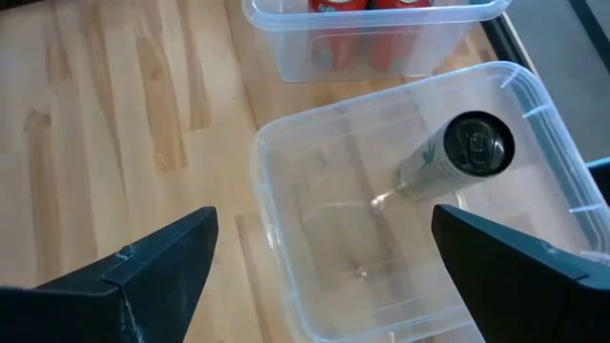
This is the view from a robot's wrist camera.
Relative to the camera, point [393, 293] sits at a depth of 36.3 cm.
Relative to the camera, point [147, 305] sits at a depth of 6.7 cm.
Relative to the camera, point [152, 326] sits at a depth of 7.0 cm.
